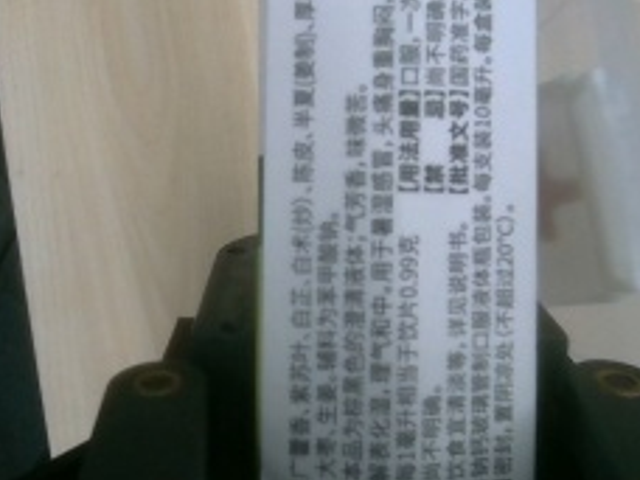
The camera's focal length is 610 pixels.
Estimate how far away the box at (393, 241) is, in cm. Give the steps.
Real size ~ 3.1 cm
Opposite edges: (262, 241), (534, 241)
Apparent size = 534 - 262 = 272 px
Depth = focal length * real size / apparent size = 610 * 3.1 / 272 = 7.0 cm
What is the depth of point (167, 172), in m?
0.262
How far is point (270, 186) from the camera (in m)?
0.068
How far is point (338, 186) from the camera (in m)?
0.068
